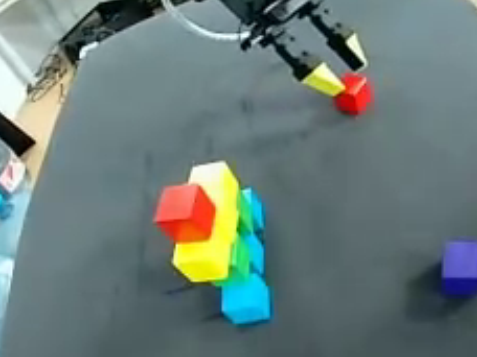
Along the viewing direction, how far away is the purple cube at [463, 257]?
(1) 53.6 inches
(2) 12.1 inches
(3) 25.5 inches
2
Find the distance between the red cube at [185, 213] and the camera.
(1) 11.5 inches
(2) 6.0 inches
1
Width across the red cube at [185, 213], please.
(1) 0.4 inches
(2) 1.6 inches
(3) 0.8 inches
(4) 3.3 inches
2
